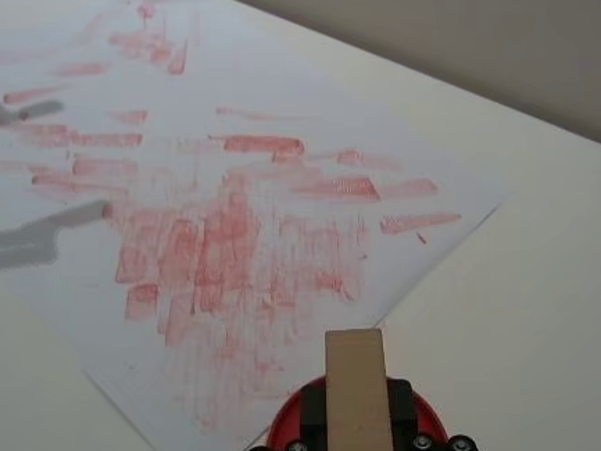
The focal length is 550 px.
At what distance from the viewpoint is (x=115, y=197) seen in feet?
0.896

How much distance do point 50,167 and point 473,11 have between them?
24.5 centimetres

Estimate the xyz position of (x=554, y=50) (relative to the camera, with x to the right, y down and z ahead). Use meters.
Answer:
(0.141, -0.097, 0.299)

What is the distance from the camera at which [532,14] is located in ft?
0.965

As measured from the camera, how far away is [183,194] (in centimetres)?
27.5

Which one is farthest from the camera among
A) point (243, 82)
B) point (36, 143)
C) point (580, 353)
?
point (243, 82)

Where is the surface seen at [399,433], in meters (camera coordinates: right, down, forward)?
(0.027, 0.058, 0.147)

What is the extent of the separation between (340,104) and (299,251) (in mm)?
111

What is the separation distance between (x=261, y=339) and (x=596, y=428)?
13.9 cm

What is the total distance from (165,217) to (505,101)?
21.6cm

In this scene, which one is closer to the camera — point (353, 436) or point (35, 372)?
point (353, 436)

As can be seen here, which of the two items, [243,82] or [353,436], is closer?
[353,436]

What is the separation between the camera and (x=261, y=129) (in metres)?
0.308

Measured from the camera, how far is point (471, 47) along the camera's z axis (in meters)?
0.328

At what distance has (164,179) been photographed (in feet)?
0.924

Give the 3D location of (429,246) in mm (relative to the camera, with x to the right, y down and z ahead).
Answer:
(62, 10, 260)

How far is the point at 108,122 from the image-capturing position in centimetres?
30.8

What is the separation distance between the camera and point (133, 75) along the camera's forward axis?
33.4cm

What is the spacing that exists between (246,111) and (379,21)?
11.1cm

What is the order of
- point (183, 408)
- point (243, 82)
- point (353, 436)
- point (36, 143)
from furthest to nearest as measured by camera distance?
point (243, 82) → point (36, 143) → point (183, 408) → point (353, 436)

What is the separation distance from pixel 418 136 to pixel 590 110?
10.2cm

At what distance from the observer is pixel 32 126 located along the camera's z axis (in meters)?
0.304

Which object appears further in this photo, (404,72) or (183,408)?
(404,72)
